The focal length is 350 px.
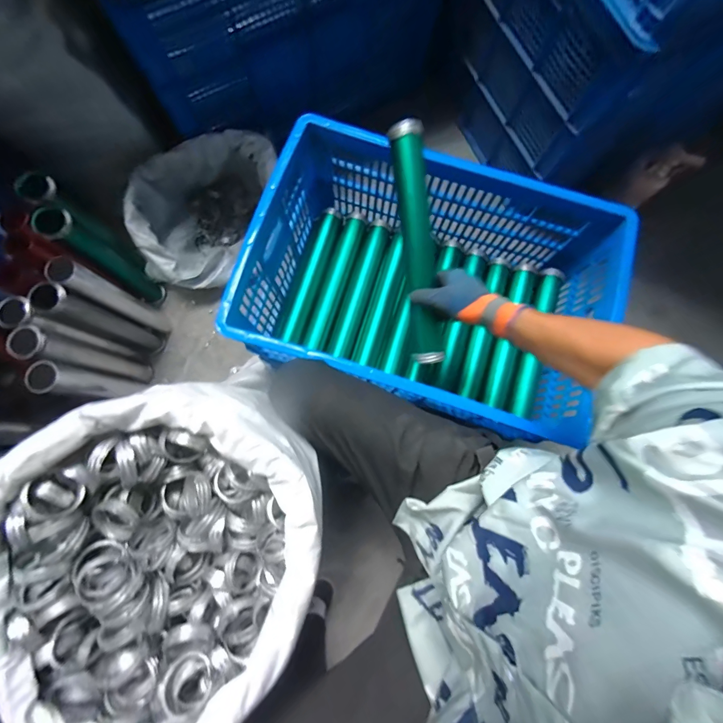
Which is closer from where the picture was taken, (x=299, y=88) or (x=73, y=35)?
(x=73, y=35)

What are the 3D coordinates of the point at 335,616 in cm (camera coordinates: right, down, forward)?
(-5.9, 58.3, 79.2)

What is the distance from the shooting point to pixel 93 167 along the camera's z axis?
2.797ft

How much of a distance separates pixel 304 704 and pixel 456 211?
2.863ft

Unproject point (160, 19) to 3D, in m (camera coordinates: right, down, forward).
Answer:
(-0.380, -0.646, 0.668)

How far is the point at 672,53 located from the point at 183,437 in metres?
1.086

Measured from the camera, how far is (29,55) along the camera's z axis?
66.1cm

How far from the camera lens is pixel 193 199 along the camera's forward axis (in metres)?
0.953

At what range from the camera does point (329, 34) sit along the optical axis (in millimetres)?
849

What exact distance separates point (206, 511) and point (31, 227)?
617mm

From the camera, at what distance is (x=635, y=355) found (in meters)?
0.357

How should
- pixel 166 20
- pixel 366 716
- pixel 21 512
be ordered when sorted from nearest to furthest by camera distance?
pixel 21 512 < pixel 366 716 < pixel 166 20

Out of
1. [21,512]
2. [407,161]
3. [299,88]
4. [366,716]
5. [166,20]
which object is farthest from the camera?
[299,88]

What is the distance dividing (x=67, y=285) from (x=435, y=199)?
72.5 cm

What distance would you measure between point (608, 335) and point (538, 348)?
77 mm

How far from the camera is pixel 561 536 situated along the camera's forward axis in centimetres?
27.6

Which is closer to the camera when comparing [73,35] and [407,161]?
[407,161]

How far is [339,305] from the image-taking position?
2.594ft

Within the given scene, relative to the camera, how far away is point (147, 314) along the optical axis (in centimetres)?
87.5

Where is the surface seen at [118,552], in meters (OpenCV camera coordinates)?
(-0.303, 0.238, 0.430)

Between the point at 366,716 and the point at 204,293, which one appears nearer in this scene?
the point at 366,716

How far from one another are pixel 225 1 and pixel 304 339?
2.238ft

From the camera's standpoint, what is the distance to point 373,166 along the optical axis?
70.9cm
